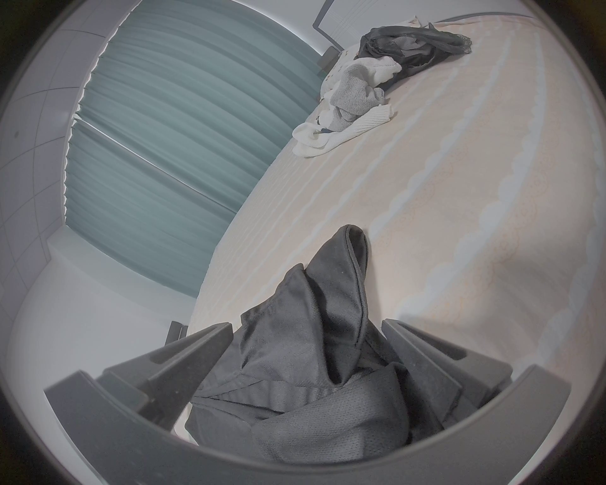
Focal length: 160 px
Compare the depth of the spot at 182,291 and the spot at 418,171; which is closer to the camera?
The closer one is the spot at 418,171.
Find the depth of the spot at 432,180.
Looks like 0.119 m.
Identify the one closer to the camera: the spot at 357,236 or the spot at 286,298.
The spot at 357,236 is nearer.
